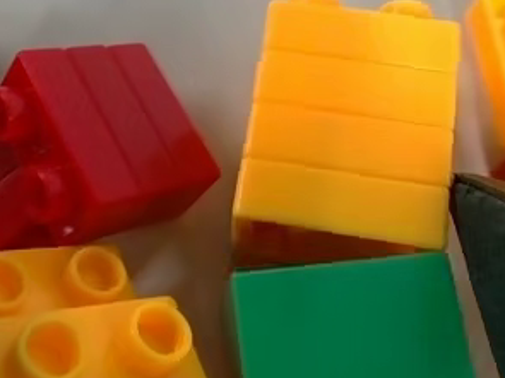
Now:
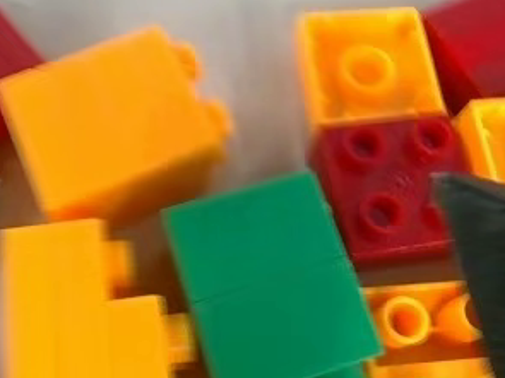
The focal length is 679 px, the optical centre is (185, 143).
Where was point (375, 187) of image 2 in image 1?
out of view
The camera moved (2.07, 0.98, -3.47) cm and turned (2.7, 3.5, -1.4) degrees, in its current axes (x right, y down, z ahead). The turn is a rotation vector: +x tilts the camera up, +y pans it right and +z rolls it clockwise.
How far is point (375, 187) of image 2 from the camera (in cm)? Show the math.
In image 1: out of view, so can't triangulate
Depth ~ 14.2 cm
